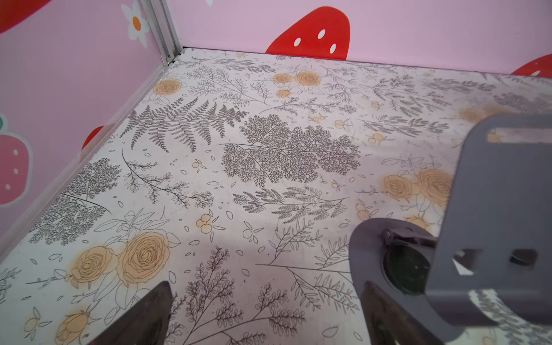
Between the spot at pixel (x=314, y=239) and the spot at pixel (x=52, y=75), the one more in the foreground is the spot at pixel (x=314, y=239).
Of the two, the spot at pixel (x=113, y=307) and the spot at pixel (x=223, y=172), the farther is the spot at pixel (x=223, y=172).
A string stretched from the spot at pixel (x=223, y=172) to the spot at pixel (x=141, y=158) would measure 96 mm.
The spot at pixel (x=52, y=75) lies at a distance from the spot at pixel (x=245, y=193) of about 271 mm.
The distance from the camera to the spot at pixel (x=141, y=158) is 216 mm.
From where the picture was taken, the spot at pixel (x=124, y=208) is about 183 mm away.
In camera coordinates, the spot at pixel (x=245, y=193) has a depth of 190 mm.
